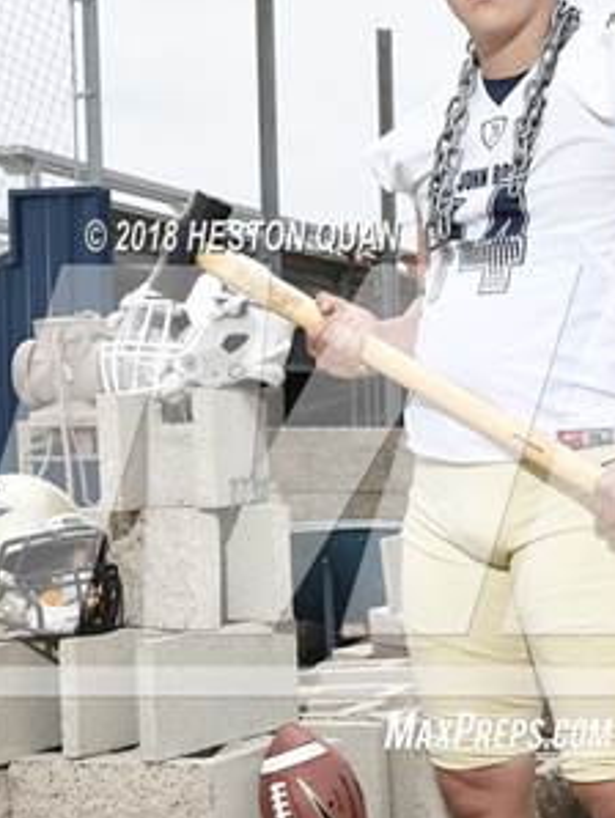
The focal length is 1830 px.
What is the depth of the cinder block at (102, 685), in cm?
475.8
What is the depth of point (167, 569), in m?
4.879
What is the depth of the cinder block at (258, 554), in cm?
501.6
